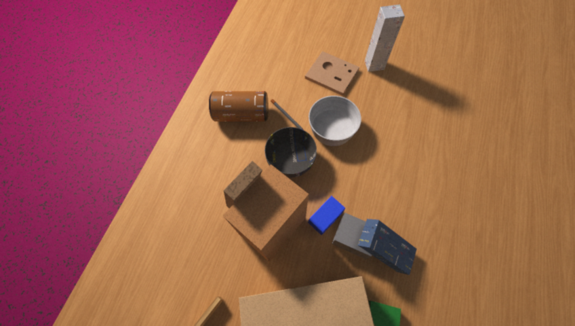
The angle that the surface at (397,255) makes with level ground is 38°.
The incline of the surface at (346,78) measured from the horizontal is 1°.
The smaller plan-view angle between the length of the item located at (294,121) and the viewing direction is 38°.
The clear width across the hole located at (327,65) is 1.0 inches.
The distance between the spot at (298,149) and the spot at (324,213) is 6.2 inches.
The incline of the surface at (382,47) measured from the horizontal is 90°.
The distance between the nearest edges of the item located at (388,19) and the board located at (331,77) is 0.8 inches.
